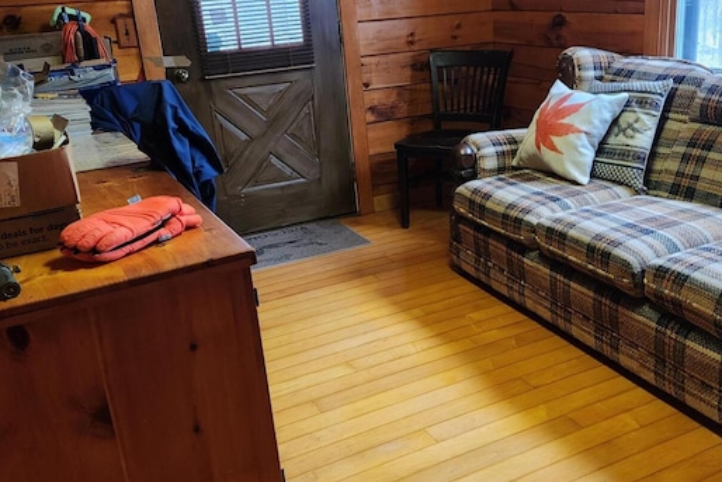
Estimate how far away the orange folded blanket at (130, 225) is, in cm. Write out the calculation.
Endpoints: (61, 251), (193, 207)
Physical size ≈ 31.6 cm
Size in pixels = √((193 − 61)² + (251 − 207)²) = 139 px
Focal length ≈ 750 px
Depth = focal length × physical size / size in pixels = 750 × 31.6 / 139 = 170.5 cm
